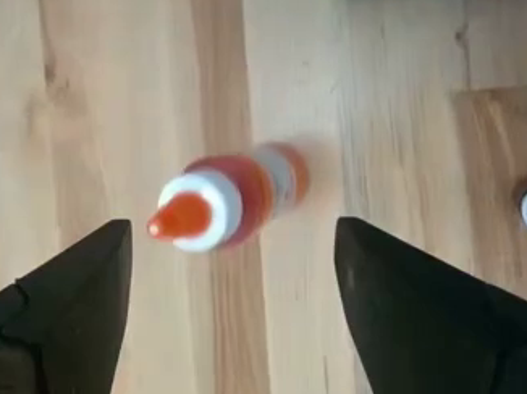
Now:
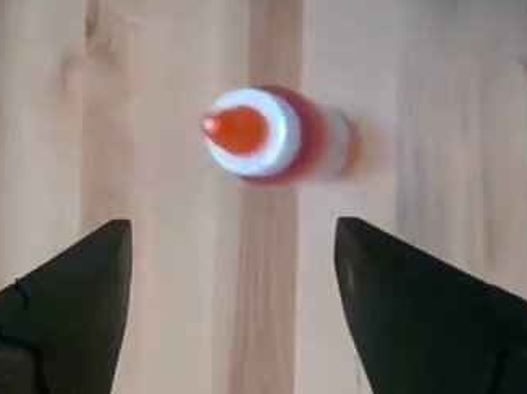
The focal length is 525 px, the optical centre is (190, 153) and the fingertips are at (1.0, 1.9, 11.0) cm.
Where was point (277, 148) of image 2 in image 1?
[222, 222]
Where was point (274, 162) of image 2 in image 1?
[221, 235]
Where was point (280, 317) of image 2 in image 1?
[253, 334]
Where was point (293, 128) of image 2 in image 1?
[234, 204]
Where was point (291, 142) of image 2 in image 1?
[233, 218]
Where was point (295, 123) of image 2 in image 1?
[235, 199]
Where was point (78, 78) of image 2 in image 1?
[43, 121]
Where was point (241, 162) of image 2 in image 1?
[191, 242]
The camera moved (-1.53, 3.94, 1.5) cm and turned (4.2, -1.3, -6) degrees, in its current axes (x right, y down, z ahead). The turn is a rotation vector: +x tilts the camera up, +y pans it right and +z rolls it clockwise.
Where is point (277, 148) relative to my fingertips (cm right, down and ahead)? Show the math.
Same point in image 1: (222, 222)
Lens distortion: small
Corrected for the turn = (222, 222) rotated by (-4.2, 1.3, 6) degrees = (225, 265)
Parallax in y = 265 − 148 = 117 px
Pixels from centre = 265 − 153 = 112 px
Depth = (focal length × move down − pixels from centre × move ahead) ÷ parallax = (525 × 3.94 − 112 × 1.5) ÷ 117 = (2068.5 − 168) ÷ 117 = 1900.5 ÷ 117 = 16.2 cm
Right of the camera = (x − centre x) × depth ÷ focal length = (277 − 190) × 16.2 ÷ 525 = 2.7 cm
Down from the camera = (y − centre y) × depth ÷ focal length = (148 − 153) × 16.2 ÷ 525 = -0.2 cm
Offset = (right, down, depth) − fingertips = (2.7, -0.2, 16.2) − (1.0, 1.9, 11.0) = (1.7, -2.1, 5.2) cm
Would the fingertips close on that exact spot? no
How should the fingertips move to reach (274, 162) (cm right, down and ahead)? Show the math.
Same point in image 1: (221, 235)
Lens distortion: small
Corrected for the turn = (221, 235) rotated by (-4.2, 1.3, 6) degrees = (223, 279)
Parallax in y = 279 − 162 = 117 px
Pixels from centre = 279 − 153 = 126 px
Depth = (focal length × move down − pixels from centre × move ahead) ÷ parallax = (525 × 3.94 − 126 × 1.5) ÷ 117 = (2068.5 − 189) ÷ 117 = 1879.5 ÷ 117 = 16.1 cm
Right of the camera = (x − centre x) × depth ÷ focal length = (274 − 190) × 16.1 ÷ 525 = 2.6 cm
Down from the camera = (y − centre y) × depth ÷ focal length = (162 − 153) × 16.1 ÷ 525 = 0.3 cm
Offset = (right, down, depth) − fingertips = (2.6, 0.3, 16.1) − (1.0, 1.9, 11.0) = (1.6, -1.6, 5.1) cm
Would the fingertips close on that exact spot? no
